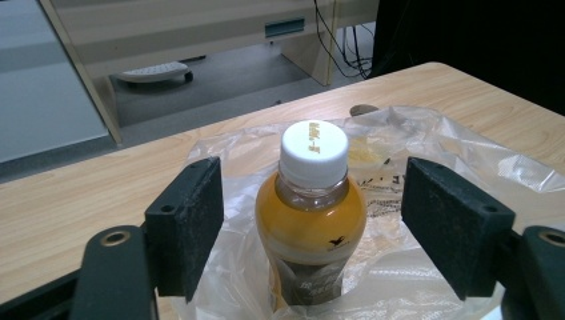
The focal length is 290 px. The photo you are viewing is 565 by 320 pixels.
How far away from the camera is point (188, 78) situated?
175.7 centimetres

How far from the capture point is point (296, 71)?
6.091 ft

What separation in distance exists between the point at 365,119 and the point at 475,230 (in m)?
0.223

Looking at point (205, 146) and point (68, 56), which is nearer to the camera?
point (205, 146)

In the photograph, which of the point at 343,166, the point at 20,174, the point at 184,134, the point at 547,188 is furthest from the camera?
the point at 20,174

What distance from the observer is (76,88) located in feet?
3.680

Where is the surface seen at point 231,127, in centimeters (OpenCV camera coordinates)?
(-7.2, -4.6, 41.6)

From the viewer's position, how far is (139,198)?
1.041ft

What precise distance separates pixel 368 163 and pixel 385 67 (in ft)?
4.219

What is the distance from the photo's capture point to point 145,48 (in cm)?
117.0

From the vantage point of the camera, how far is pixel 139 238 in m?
0.062

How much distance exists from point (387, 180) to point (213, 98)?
1462 mm

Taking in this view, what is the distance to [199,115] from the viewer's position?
1500 millimetres

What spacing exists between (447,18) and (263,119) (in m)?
1.328

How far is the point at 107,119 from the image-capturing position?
1.252 m

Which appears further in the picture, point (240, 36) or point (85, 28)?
point (240, 36)

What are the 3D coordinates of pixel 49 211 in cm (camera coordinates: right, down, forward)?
(-24.7, 5.5, 30.6)

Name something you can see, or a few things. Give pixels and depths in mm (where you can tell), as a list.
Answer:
- clear plastic bag [427, 134]
- bottle [311, 220]: 132 mm
